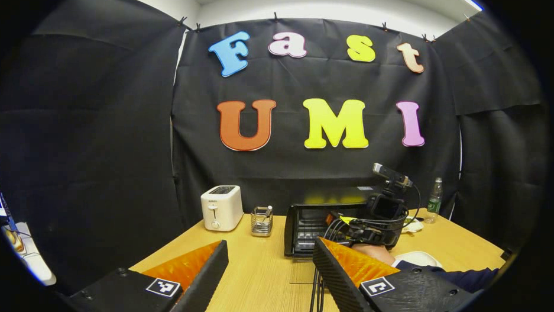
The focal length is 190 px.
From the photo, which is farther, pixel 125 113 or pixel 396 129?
pixel 396 129

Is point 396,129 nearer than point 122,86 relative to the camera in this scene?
No

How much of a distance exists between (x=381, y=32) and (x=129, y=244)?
85.04 inches

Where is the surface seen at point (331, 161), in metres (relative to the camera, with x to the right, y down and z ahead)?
(0.285, 0.031, 0.960)

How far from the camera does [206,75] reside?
980 millimetres

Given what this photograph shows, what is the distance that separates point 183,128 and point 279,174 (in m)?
0.613

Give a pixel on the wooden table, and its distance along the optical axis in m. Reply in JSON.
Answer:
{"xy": [263, 299], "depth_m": 0.290}

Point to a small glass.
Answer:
[261, 221]

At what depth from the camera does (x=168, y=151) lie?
3.029 feet

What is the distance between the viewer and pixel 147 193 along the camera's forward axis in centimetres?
77.7

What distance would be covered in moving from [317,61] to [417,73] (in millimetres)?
702

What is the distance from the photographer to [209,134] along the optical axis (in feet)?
3.192

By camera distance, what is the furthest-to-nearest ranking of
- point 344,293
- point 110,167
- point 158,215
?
point 158,215, point 110,167, point 344,293

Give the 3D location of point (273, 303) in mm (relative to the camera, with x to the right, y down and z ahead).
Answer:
(-5, 347, 278)

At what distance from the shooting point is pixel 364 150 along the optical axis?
95.2cm

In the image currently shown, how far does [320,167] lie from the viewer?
963mm

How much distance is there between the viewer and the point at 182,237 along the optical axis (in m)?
0.557

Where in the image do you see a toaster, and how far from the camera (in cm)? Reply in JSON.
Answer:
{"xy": [221, 208], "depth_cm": 63.8}

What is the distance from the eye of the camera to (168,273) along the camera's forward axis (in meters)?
0.078

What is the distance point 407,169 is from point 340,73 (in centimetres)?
72.7
